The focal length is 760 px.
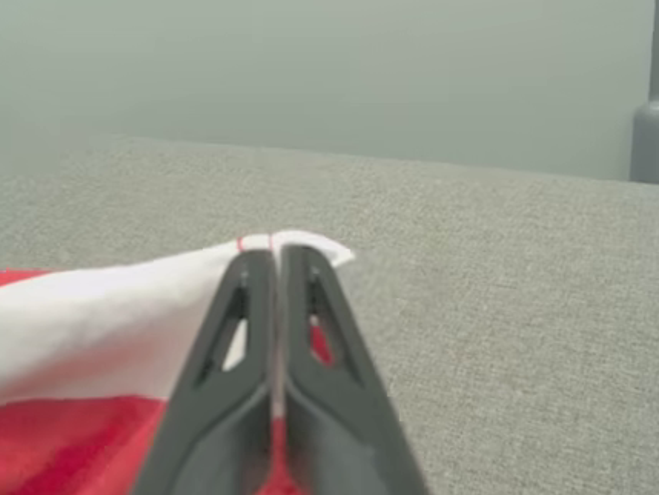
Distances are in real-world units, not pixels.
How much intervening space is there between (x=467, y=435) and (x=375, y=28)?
0.53 metres

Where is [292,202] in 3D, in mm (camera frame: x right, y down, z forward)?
(-21, -25, 441)

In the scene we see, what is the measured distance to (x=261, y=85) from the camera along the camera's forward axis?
848mm

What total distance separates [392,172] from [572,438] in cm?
20.7

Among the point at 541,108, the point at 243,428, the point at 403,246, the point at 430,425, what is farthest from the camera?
the point at 541,108

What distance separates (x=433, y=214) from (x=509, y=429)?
14.4cm

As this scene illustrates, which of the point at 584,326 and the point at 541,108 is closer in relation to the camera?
the point at 584,326

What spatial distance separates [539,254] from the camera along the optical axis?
0.37m

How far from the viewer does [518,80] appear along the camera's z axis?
717 millimetres

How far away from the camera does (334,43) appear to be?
2.532ft

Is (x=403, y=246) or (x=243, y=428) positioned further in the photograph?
(x=403, y=246)

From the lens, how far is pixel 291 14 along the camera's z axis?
76.8 centimetres

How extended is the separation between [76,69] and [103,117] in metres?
0.07

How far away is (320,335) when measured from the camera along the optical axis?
0.10m

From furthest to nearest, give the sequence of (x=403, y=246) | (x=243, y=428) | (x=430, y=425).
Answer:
(x=403, y=246) → (x=430, y=425) → (x=243, y=428)

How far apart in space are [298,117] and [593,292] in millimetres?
559

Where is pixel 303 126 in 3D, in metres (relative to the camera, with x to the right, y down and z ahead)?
(-0.028, -0.136, 0.867)

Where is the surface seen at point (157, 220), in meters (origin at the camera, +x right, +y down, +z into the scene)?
(-0.102, -0.015, 0.447)

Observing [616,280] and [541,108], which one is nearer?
[616,280]

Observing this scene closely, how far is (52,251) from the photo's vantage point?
0.44m

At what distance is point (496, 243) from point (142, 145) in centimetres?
27.4

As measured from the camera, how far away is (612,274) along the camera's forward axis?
13.95 inches

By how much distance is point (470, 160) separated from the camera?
2.608 feet
